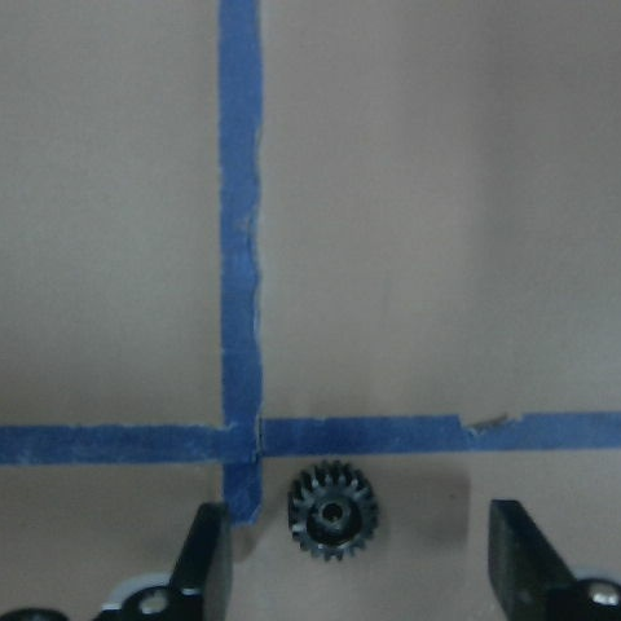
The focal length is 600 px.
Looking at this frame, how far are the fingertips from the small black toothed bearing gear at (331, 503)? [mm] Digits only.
10
